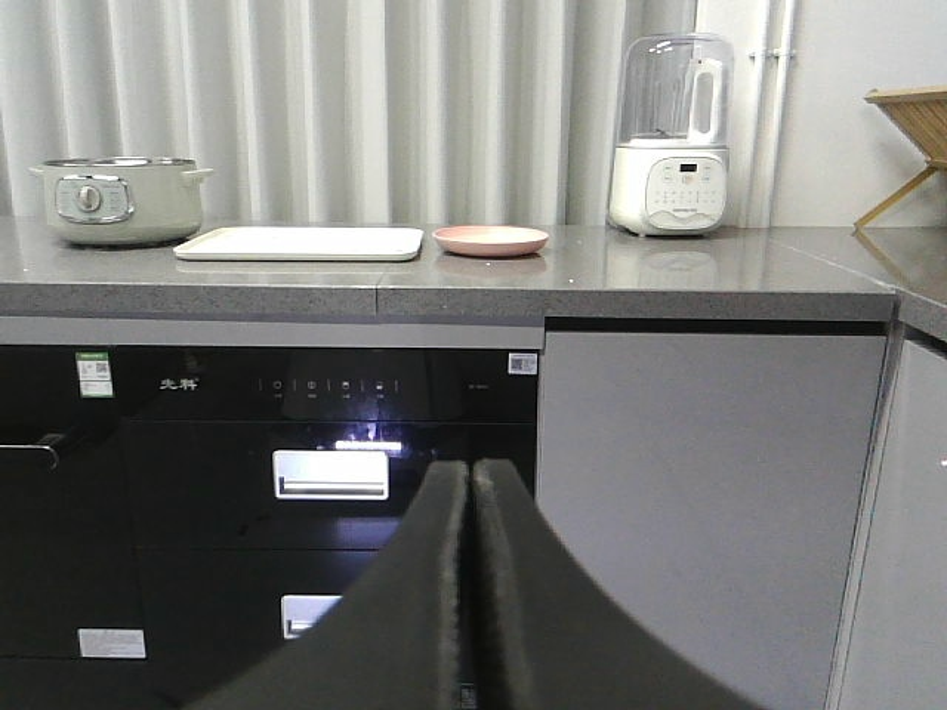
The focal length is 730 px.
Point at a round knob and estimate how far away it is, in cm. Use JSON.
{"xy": [86, 198], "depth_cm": 114.7}
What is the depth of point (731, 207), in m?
1.560
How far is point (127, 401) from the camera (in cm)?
100.2
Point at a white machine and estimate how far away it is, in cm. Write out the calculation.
Location: (669, 170)
Endpoints: (666, 234), (676, 36)
Size in the image = sqrt((676 - 666)**2 + (234 - 36)**2) = 198 px
Real size ~ 36.0 cm
Distance from the camera = focal length * real size / size in the image = 730 * 36.0 / 198 = 132.7 cm
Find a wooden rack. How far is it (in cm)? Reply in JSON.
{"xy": [915, 110], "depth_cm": 135.5}
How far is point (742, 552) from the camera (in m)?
1.085
